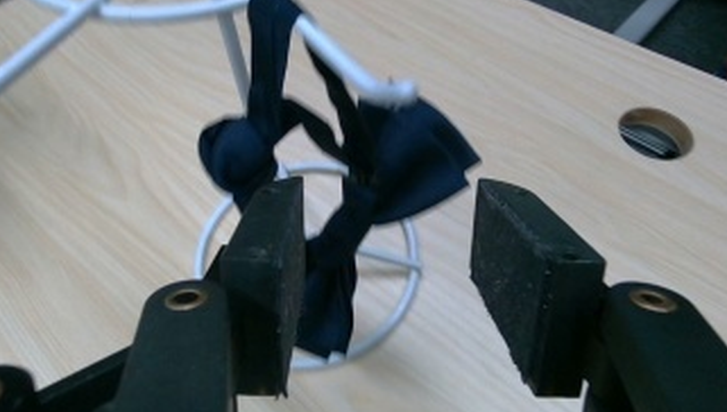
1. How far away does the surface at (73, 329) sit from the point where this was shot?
Estimated at 11.2 inches.
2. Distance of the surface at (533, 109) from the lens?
Maybe 14.4 inches.
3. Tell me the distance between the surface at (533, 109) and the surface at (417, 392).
Approximately 8.8 inches.
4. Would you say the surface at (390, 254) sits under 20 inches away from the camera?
yes
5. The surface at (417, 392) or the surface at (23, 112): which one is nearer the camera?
The surface at (417, 392).
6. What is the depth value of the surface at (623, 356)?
Somewhere near 2.5 inches.
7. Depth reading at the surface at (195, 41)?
About 16.6 inches from the camera.
